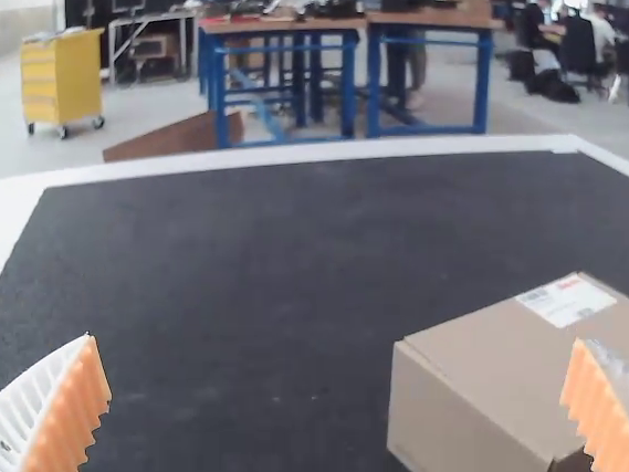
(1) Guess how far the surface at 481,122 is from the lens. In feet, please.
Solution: 11.0 feet.
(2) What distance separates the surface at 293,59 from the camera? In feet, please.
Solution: 13.2 feet.
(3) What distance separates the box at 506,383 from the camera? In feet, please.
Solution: 1.0 feet.
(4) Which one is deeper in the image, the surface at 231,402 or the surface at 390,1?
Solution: The surface at 390,1.
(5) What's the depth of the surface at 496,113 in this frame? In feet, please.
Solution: 15.7 feet.
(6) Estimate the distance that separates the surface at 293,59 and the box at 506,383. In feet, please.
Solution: 12.9 feet.
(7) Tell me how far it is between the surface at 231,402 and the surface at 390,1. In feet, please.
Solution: 8.5 feet.
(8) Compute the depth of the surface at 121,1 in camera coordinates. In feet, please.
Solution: 19.4 feet.
